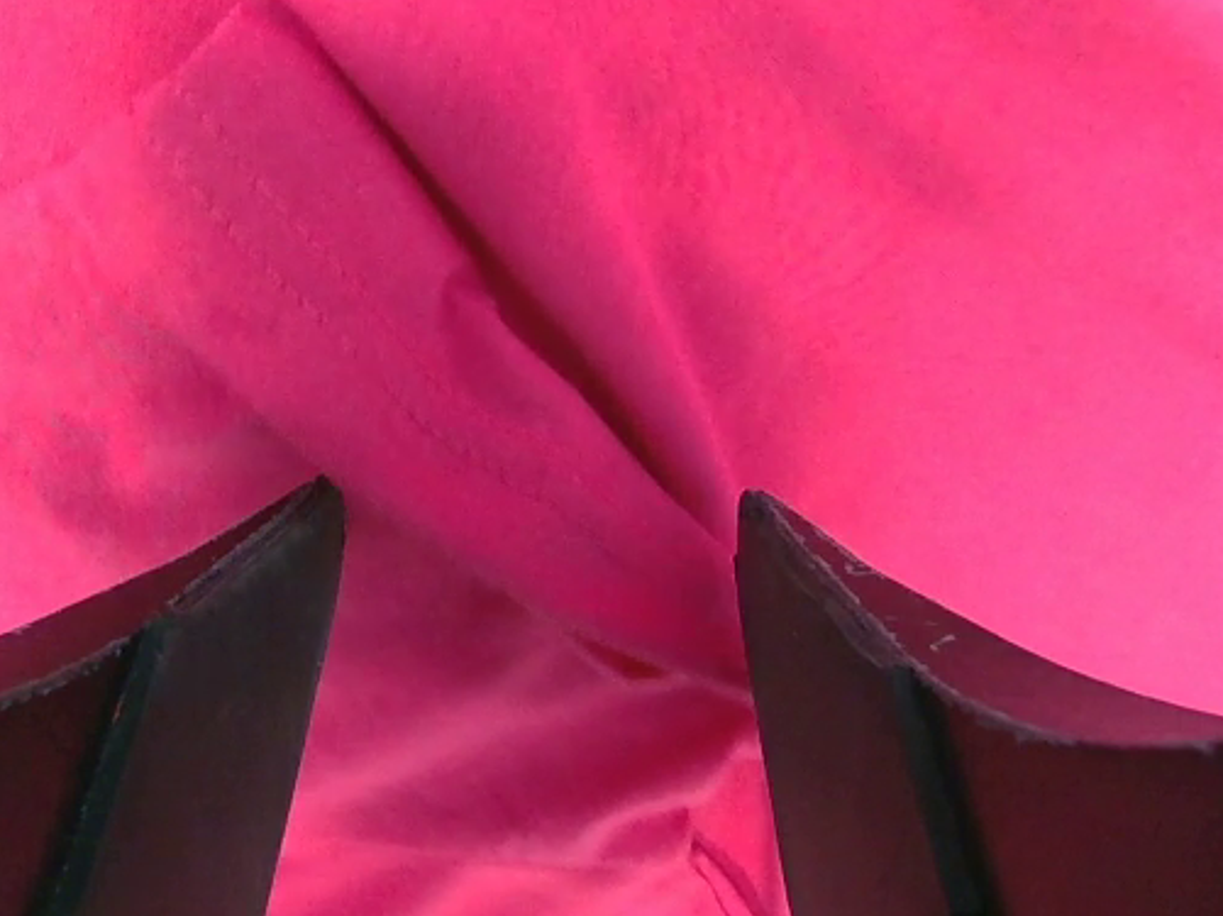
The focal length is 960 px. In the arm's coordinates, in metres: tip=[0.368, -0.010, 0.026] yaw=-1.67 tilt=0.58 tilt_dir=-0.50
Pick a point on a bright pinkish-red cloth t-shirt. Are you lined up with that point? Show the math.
Bright pinkish-red cloth t-shirt: pixel (555, 174)
Where the gripper would land: (533, 499)
Gap right in the image ≈ 0.006 m
Gap up in the image ≈ 0.050 m
Image right, in the arm's axes = (cos(yaw), sin(yaw)) = (cos(-1.67), sin(-1.67)) = (-0.099, -0.995)
Image up, in the arm's axes = (-sin(yaw), cos(yaw)) = (0.995, -0.099)
Move = gap right · image right + gap up · image up = 0.006 · (-0.099, -0.995) + 0.050 · (0.995, -0.099) = (0.049, -0.011) m
Goal = tip + move = (0.368, -0.010) + (0.049, -0.011) = (0.417, -0.021) m
Distance to move = √(0.049² + (-0.011)²) = 0.050 m
Lined up (within 0.02 m)? 0.050 ≥ 0.02, so no
